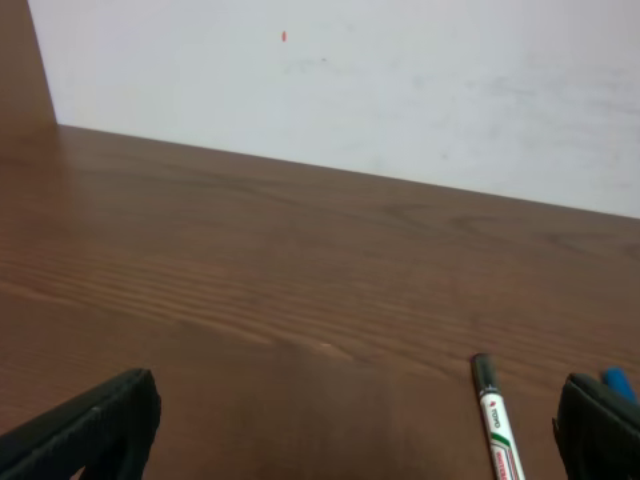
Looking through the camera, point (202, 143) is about 68.8 cm away.
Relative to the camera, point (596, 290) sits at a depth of 41.8 cm.
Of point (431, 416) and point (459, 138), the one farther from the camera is point (459, 138).
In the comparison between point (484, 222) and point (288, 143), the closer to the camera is point (484, 222).
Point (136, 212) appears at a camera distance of 50.1 cm.
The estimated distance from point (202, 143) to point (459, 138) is 38.8 cm.
